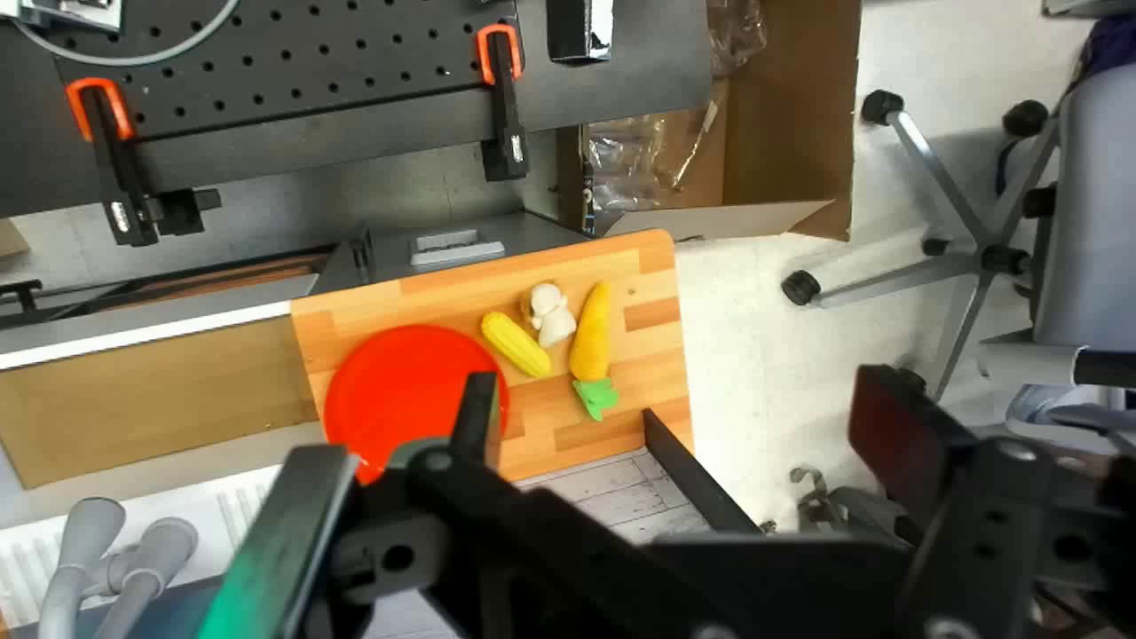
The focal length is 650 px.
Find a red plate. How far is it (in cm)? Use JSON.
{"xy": [396, 389], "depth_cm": 65.6}
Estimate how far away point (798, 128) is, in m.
1.05
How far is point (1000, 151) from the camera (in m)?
1.43
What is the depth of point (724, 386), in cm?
143.8
